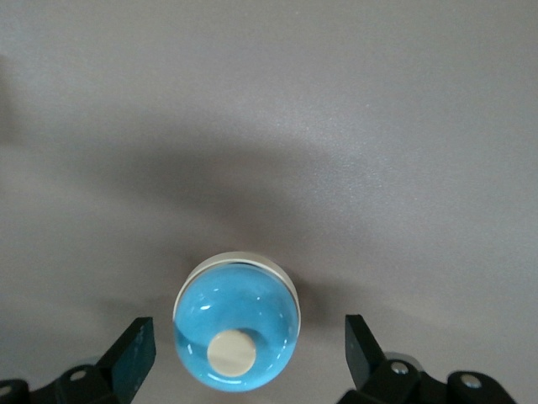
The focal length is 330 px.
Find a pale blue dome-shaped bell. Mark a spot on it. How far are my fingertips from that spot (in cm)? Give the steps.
Where the fingertips would meet: at (249, 321), depth ≈ 16.4 cm
Pale blue dome-shaped bell: at (236, 310), depth ≈ 13.5 cm
Forward = object depth − fingertip depth = 13.5 − 16.4 = -2.9 cm
Right of the fingertips ≈ -0.3 cm
Down from the fingertips ≈ -1.5 cm
Distance = √(forward² + right² + down²) = √((-2.9)² + (-0.3)² + (-1.5)²) = 3.3 cm
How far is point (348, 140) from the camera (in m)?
0.161
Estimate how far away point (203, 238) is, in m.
0.166
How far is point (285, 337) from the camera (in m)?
0.139
